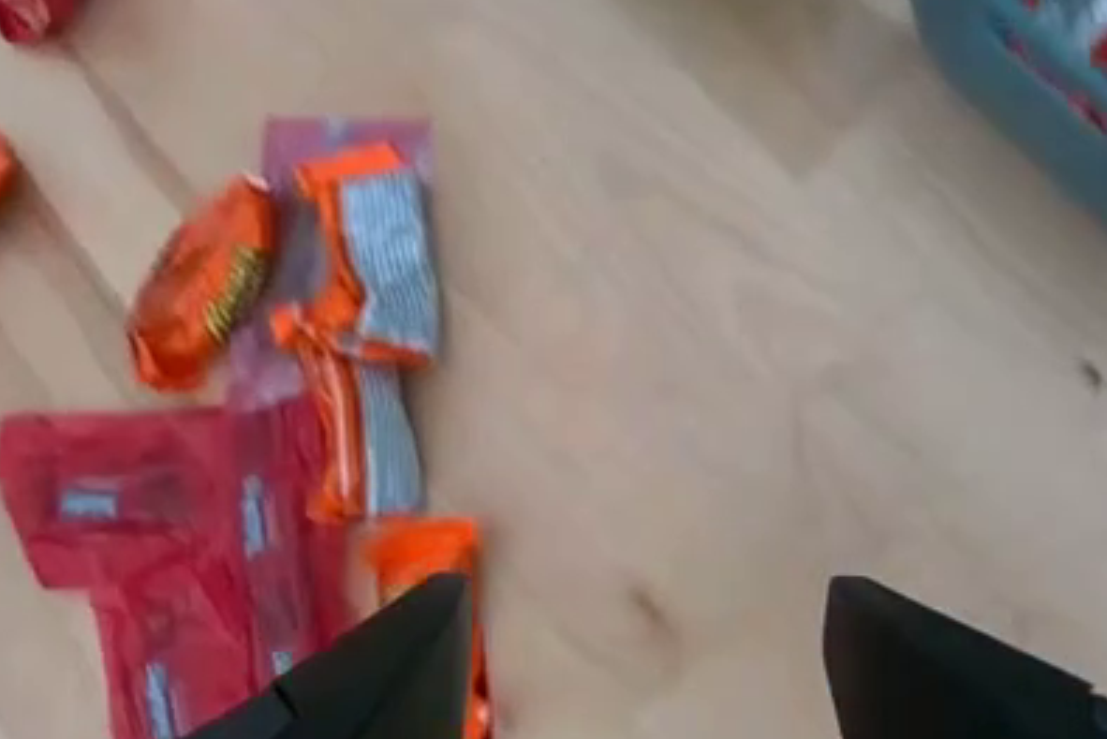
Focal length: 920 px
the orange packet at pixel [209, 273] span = 7.4 centimetres
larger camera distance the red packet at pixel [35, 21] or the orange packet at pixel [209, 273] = the red packet
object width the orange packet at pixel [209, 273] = 3.5 centimetres
